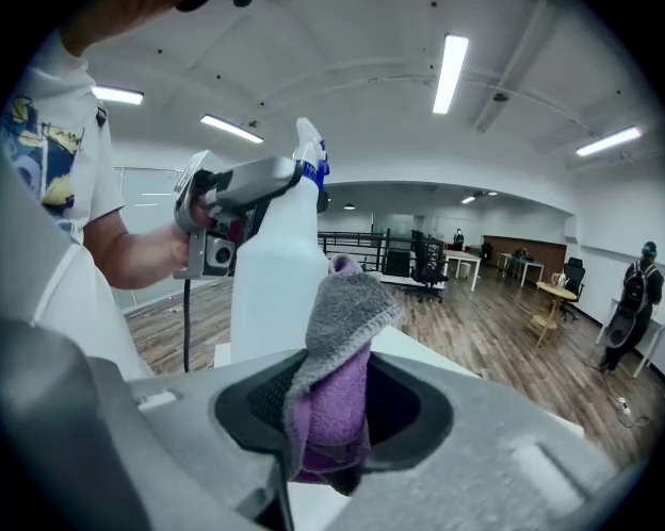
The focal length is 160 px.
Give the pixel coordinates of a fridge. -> Fridge not visible
